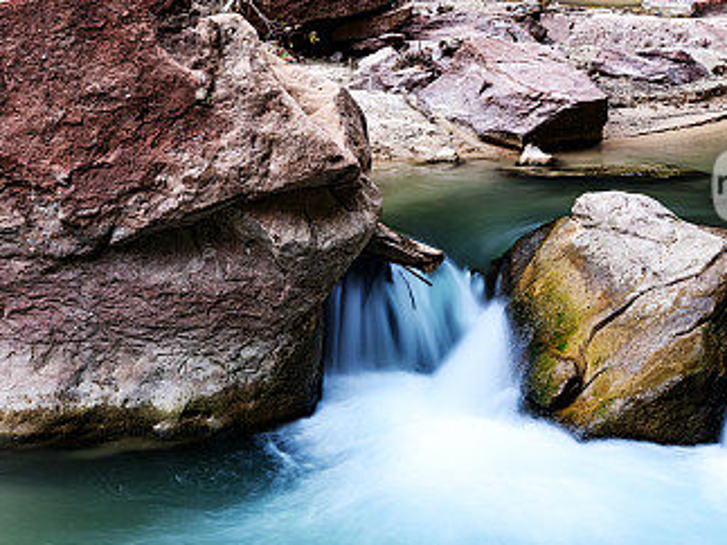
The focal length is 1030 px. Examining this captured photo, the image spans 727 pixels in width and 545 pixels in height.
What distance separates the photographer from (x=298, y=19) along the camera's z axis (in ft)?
39.6

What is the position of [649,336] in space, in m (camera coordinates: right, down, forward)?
(1.64, 0.36, 6.10)

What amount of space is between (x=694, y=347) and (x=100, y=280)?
3.39 metres

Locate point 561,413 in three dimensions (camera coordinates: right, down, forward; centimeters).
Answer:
(116, 82, 627)

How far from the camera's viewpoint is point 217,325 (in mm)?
5902

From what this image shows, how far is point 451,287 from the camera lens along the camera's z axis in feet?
24.4

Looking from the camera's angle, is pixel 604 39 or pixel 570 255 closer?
pixel 570 255

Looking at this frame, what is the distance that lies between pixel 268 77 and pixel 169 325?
59.5 inches

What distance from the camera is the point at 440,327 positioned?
722 cm

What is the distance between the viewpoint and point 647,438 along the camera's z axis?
238 inches

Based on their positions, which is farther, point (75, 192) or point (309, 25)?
point (309, 25)

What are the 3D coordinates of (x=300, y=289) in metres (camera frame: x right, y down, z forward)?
(-0.37, 0.09, 5.96)

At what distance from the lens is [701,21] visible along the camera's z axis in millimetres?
13530

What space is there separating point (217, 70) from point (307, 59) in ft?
22.4

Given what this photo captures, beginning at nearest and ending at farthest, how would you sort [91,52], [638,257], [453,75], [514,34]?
[91,52]
[638,257]
[453,75]
[514,34]

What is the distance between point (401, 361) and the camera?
7116 mm

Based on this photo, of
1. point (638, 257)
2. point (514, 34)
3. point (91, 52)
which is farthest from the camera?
point (514, 34)

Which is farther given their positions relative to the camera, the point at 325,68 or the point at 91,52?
the point at 325,68

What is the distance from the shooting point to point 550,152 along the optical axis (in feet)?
32.7

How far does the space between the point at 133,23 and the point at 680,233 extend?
3.54m

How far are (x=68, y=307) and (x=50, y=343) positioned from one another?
0.80ft

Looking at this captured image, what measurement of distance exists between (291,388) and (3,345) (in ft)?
5.62

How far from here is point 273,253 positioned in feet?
18.9
